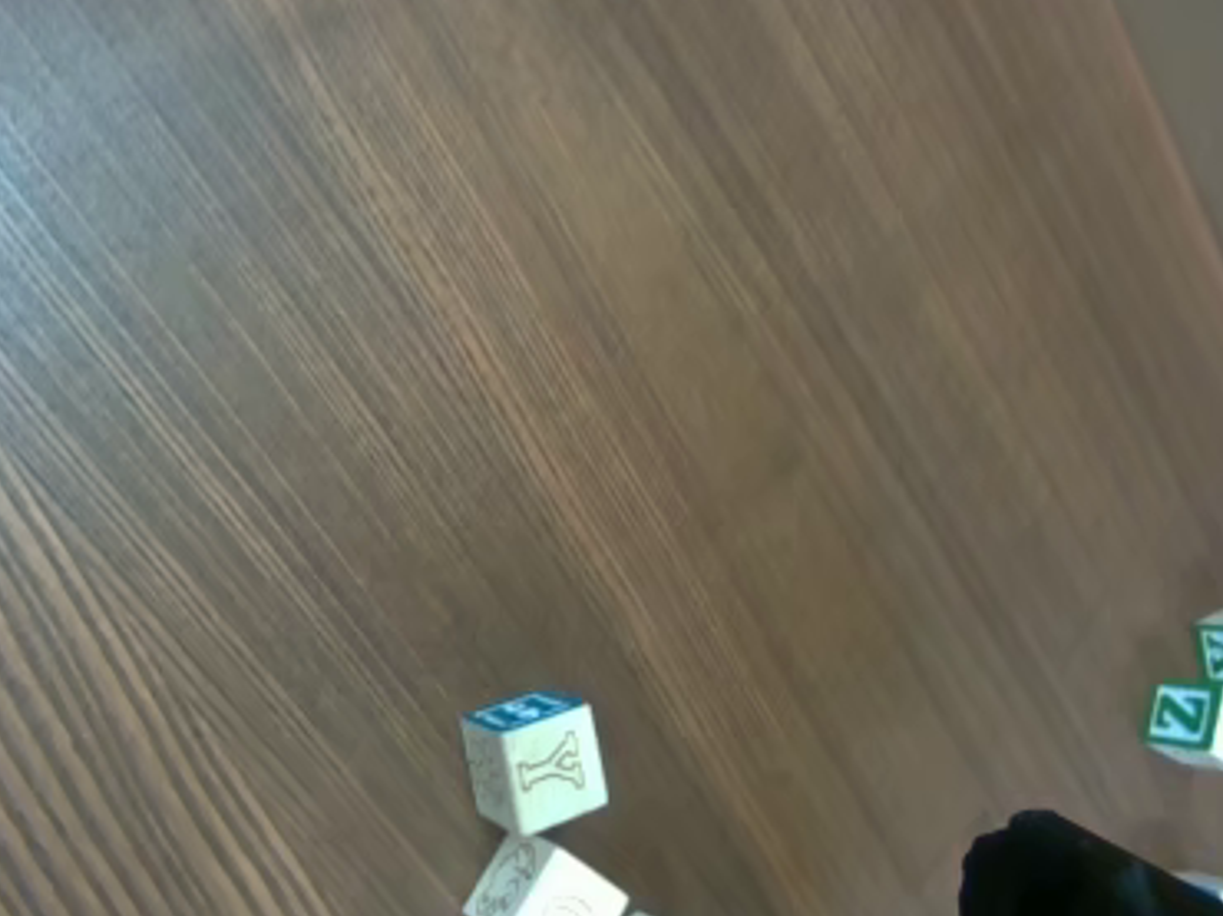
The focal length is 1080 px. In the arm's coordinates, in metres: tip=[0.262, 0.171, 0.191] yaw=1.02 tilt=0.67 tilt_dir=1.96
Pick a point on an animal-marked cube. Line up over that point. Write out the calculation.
Animal-marked cube: at (530, 745)
Spot straight below the gripper: (136, 664)
Gap right in the image ≈ 0.102 m
Gap up in the image ≈ -0.023 m
Image right, in the arm's axes = (cos(yaw), sin(yaw)) = (cos(1.02), sin(1.02)) = (0.523, 0.852)
Image up, in the arm's axes = (-sin(yaw), cos(yaw)) = (-0.852, 0.523)
Move = gap right × image right + gap up × image up = 0.102 × (0.523, 0.852) + (-0.023) × (-0.852, 0.523) = (0.073, 0.075) m
Target = tip + move = (0.262, 0.171) + (0.073, 0.075) = (0.335, 0.246) m
Length of the move = √(0.073² + 0.075²) = 0.105 m
Lined up before the move (within 0.02 m)? 0.105 ≥ 0.02, so no
